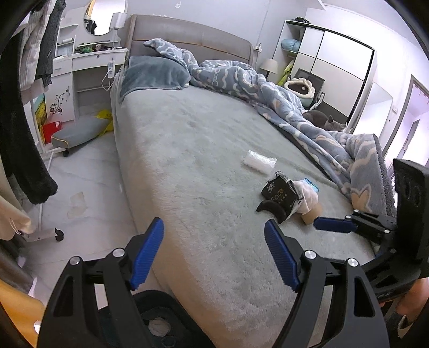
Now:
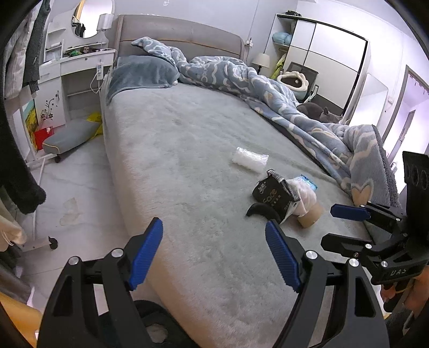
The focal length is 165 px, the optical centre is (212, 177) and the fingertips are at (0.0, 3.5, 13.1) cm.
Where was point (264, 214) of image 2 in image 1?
[271, 211]
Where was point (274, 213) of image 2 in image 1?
[281, 210]
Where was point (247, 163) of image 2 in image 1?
[257, 166]
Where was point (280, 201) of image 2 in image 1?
[286, 199]
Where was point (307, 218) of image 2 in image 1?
[310, 215]
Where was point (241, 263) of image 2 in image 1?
[252, 251]
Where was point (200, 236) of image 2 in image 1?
[216, 227]
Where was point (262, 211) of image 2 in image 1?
[270, 207]
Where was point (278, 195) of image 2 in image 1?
[284, 194]
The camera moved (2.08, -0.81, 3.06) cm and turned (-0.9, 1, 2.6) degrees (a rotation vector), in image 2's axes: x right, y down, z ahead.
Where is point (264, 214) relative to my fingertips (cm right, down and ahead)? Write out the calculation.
Match in image 1: (271, 211)
Lens distortion: small
With the camera's turn undone = (271, 211) rotated by (0.9, -1, -2.6) degrees = (269, 205)
Parallax in y = 205 - 214 = -9 px, too small to triangulate
Estimated depth ≈ 24.1 cm
Right of the camera ≈ 7.9 cm
Down from the camera ≈ 5.8 cm
From the fingertips = (right, down, depth) - fingertips = (7.9, 5.8, 24.1) - (0.0, 3.5, 13.1) = (7.9, 2.3, 11.0) cm
Between the fingers? no
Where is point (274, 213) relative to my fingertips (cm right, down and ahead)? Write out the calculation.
Match in image 1: (281, 210)
Lens distortion: small
With the camera's turn undone = (281, 210) rotated by (0.9, -1, -2.6) degrees = (279, 204)
Parallax in y = 204 - 213 = -9 px, too small to triangulate
Estimated depth ≈ 22.8 cm
Right of the camera ≈ 9.1 cm
Down from the camera ≈ 5.4 cm
From the fingertips = (right, down, depth) - fingertips = (9.1, 5.4, 22.8) - (0.0, 3.5, 13.1) = (9.1, 1.9, 9.7) cm
Between the fingers? no
